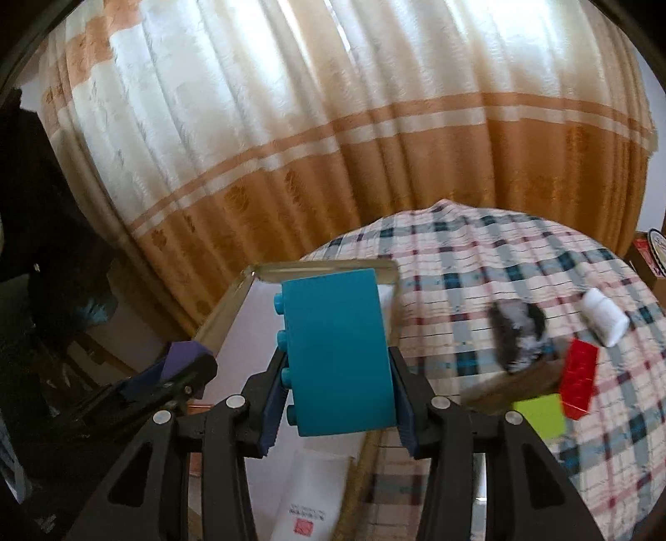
Could you estimate how far pixel <251, 465> is from the camera?
16.4 cm
What's the length of the vector from pixel <316, 171> to pixel <264, 121>?
17.4 cm
depth from camera for pixel <162, 405>
9.8 cm
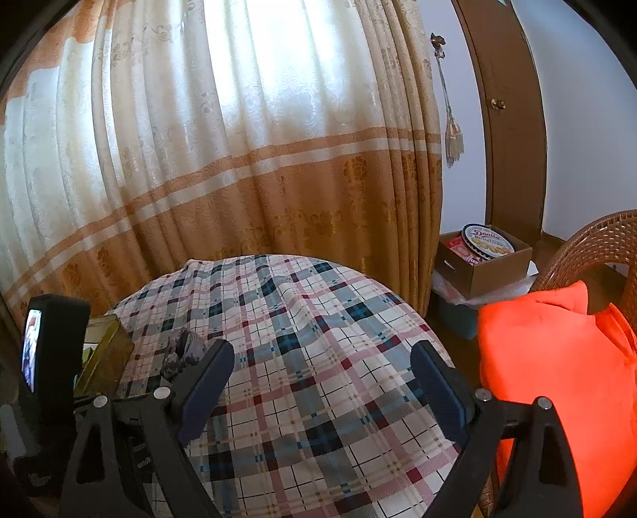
Could you estimate how far pixel <274, 391> is from the camera?
18.6 cm
What's the length of the vector from pixel <274, 391> to pixel <463, 131>?
112.7 cm
depth from camera for pixel <235, 383>
20.0 cm
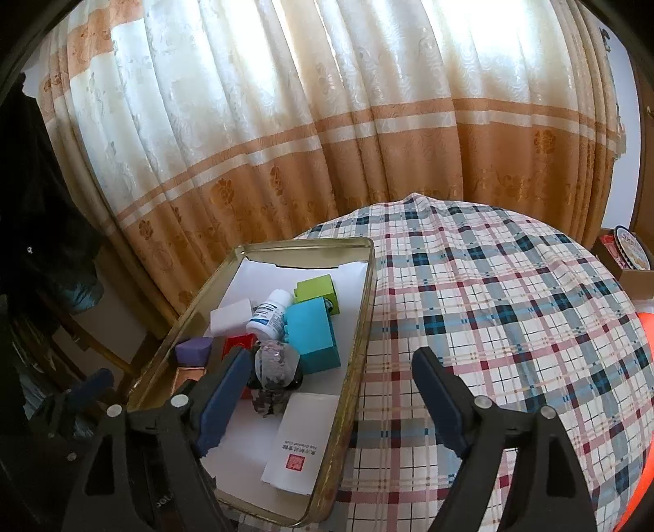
Could you estimate how far pixel <219, 229> is from the camera?
69.0 cm
What's the length of the vector from pixel <349, 210> to pixel <502, 287>?
46.1 cm
depth from camera for pixel <188, 185>
63.8 cm
